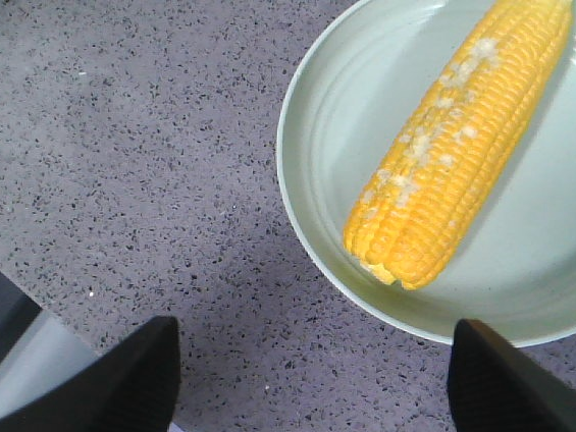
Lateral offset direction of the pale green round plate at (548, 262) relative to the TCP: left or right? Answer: right
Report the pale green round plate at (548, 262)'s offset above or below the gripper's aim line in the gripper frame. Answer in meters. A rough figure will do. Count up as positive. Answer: -0.03
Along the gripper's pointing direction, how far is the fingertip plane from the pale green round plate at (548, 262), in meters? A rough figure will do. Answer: 0.12
